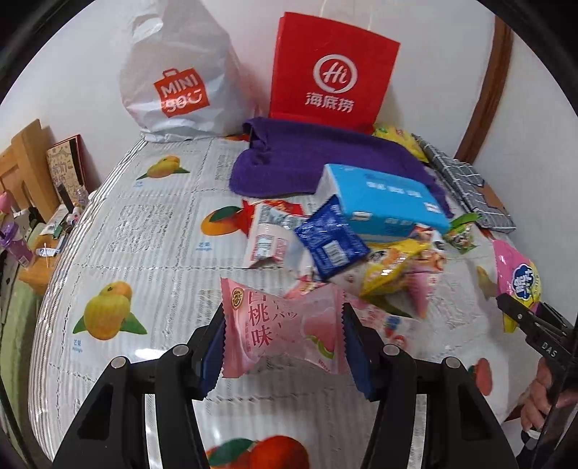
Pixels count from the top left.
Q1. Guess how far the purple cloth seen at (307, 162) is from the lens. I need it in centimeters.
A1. around 35 cm

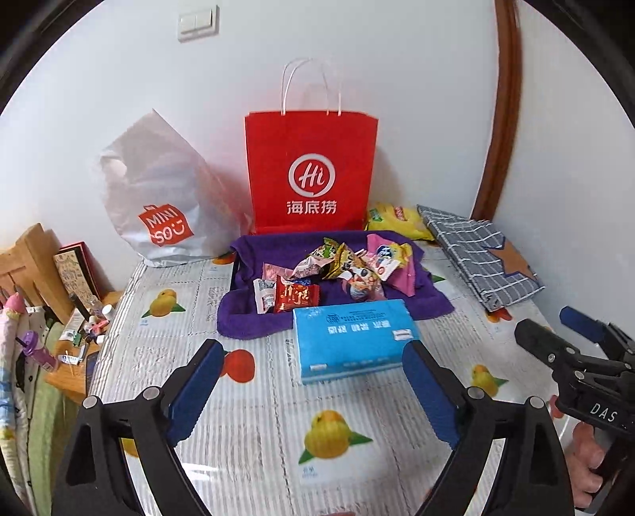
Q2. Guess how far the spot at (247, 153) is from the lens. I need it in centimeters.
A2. around 37 cm

